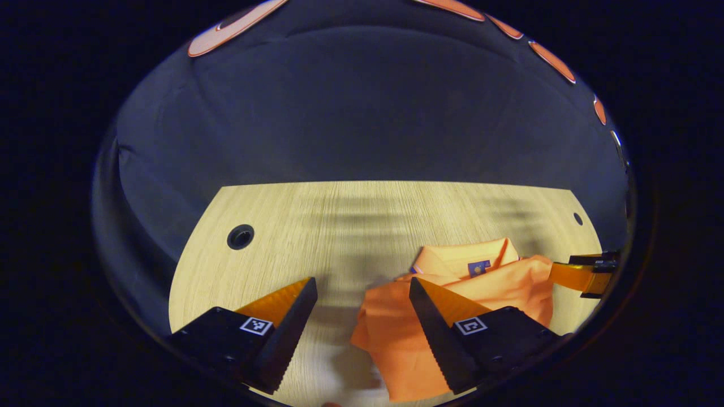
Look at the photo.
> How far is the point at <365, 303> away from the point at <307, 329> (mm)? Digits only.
78
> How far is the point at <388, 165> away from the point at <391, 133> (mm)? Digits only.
71
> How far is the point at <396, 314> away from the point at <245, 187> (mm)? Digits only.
405
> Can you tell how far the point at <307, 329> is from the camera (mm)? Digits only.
155
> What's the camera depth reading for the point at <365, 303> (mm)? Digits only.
180
